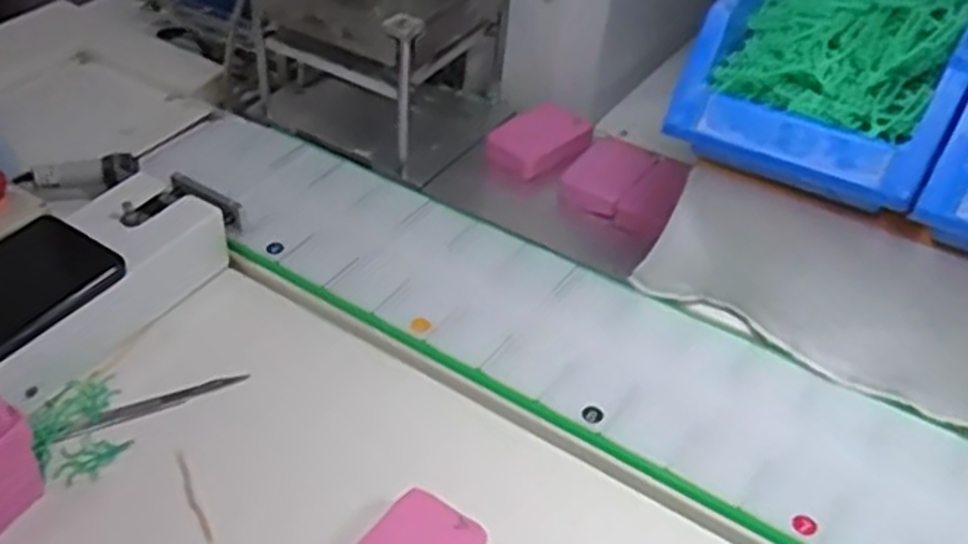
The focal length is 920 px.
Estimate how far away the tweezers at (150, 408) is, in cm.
50.9
